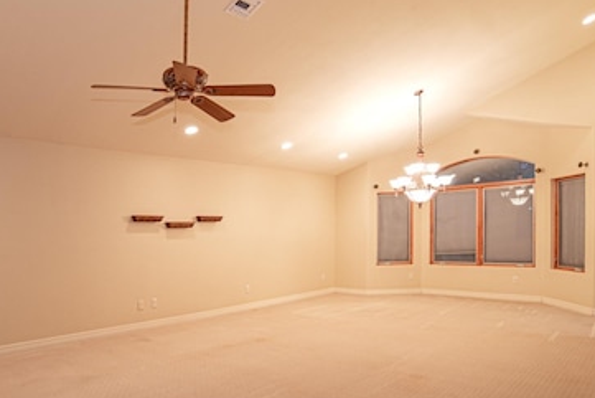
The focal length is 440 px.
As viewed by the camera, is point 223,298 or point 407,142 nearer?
point 223,298

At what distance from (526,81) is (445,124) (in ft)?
4.71

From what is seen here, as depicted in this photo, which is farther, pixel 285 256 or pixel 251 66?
pixel 285 256

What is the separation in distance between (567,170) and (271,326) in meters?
5.91

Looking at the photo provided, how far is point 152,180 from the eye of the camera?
6.43 m

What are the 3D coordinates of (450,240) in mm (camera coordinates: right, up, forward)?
(3212, -921, 10319)

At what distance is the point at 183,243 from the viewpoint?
687cm

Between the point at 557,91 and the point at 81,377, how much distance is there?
27.5 ft

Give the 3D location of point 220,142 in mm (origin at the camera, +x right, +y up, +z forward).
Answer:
(-1229, 850, 6639)

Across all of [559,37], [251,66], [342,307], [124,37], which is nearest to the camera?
[124,37]

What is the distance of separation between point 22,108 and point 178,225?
2.99 m

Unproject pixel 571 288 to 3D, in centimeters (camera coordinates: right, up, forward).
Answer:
(460, -156, 853)

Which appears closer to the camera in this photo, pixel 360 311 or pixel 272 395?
pixel 272 395

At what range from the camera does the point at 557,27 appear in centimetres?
655

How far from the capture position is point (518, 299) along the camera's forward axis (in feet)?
30.9

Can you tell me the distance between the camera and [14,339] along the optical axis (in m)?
4.74

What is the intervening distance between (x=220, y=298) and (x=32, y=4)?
555 cm

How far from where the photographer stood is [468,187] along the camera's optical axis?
10.2m

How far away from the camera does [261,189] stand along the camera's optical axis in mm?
8452

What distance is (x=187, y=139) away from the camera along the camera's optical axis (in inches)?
247

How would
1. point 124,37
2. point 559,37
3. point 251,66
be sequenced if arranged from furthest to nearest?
point 559,37 → point 251,66 → point 124,37

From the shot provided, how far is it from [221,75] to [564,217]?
23.6 ft

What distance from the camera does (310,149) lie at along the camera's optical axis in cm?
818
